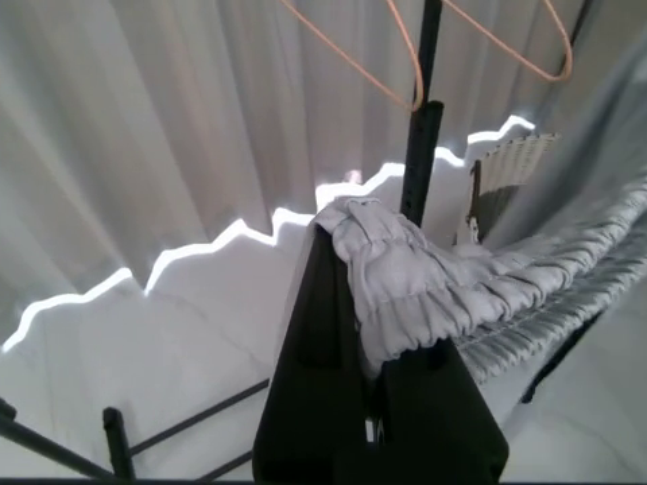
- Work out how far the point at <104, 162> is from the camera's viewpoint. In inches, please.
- 43.4in
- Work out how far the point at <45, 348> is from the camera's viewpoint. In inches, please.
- 48.4in
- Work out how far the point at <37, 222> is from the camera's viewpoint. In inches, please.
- 43.9in
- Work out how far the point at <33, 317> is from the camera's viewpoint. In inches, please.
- 51.0in
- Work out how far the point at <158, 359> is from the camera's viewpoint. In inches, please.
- 47.0in
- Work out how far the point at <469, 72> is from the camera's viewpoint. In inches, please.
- 56.1in
